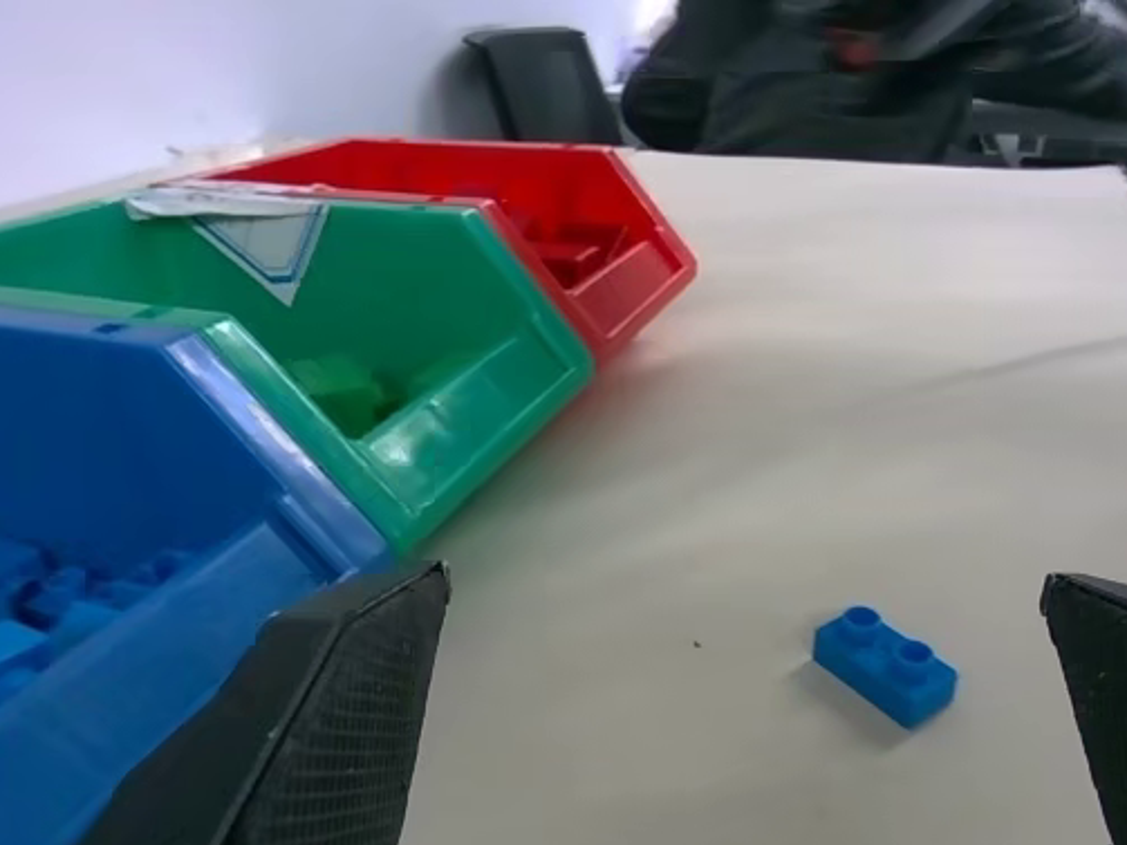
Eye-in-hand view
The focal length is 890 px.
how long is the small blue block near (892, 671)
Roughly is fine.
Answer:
3 cm, roughly.
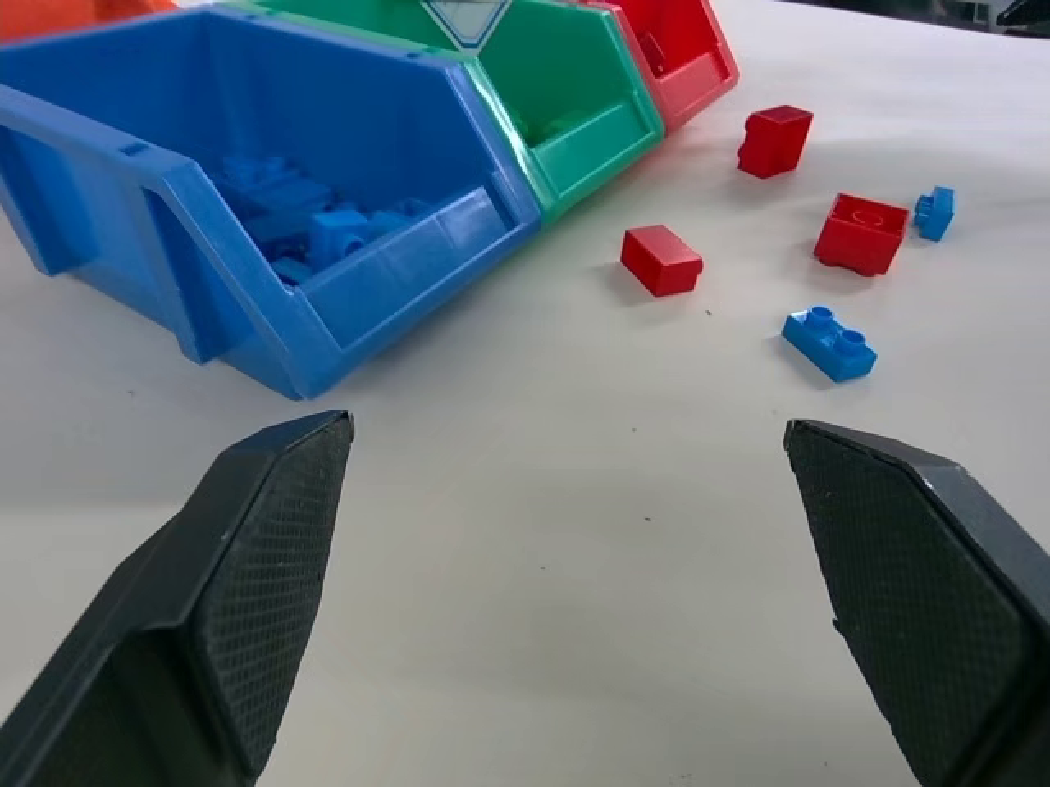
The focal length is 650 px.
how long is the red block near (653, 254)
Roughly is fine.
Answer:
4 cm, roughly.
